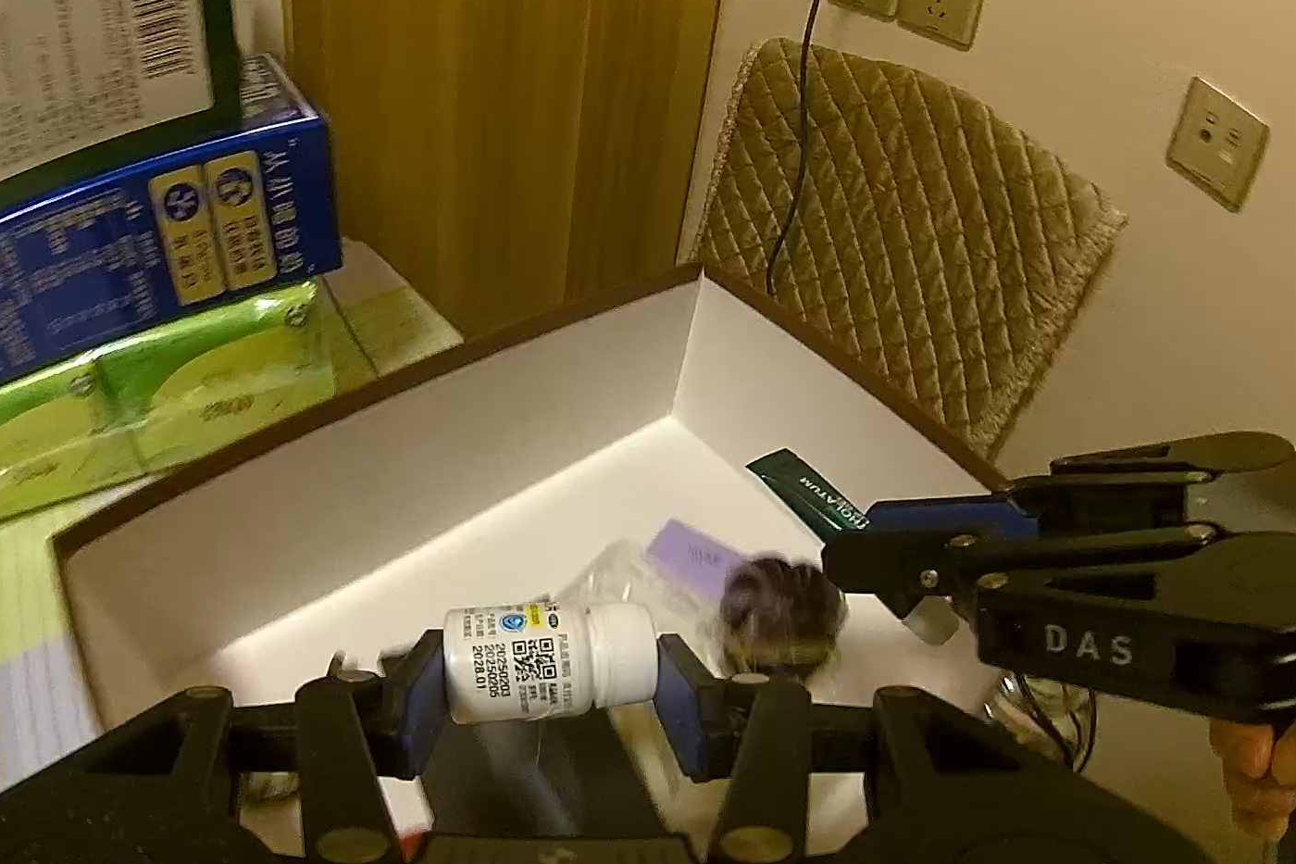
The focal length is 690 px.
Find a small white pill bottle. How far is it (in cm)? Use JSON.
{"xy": [541, 657], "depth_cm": 13.9}
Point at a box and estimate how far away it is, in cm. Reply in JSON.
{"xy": [124, 252], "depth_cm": 28.3}
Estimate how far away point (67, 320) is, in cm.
28.7
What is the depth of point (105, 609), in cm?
23.6
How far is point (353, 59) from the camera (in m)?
0.465
